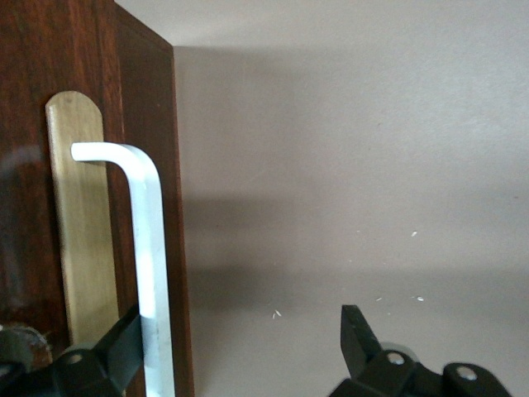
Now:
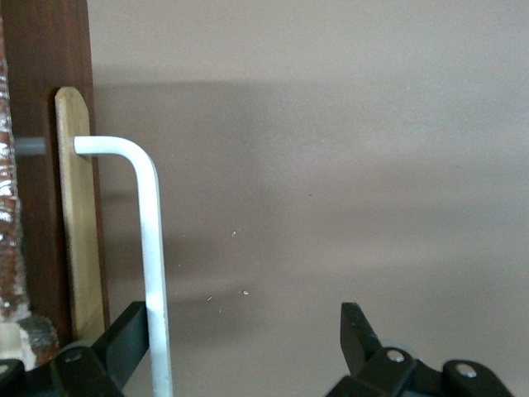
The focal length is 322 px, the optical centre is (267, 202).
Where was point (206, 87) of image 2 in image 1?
[399, 65]
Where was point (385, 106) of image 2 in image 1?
out of view
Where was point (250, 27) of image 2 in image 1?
out of view
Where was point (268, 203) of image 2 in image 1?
[460, 202]
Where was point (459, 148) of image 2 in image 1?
out of view
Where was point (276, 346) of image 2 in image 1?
[449, 359]
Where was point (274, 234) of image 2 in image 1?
[463, 237]
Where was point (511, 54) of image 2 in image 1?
out of view
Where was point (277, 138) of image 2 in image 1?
[481, 125]
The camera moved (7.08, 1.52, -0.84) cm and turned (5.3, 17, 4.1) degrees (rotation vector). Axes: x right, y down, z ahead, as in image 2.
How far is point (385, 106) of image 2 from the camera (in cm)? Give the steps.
Same point in image 1: out of view, so can't triangulate
Estimated depth: about 29.5 cm
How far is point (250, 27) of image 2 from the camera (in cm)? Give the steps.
Same point in image 1: out of view, so can't triangulate
Estimated depth: about 27.9 cm
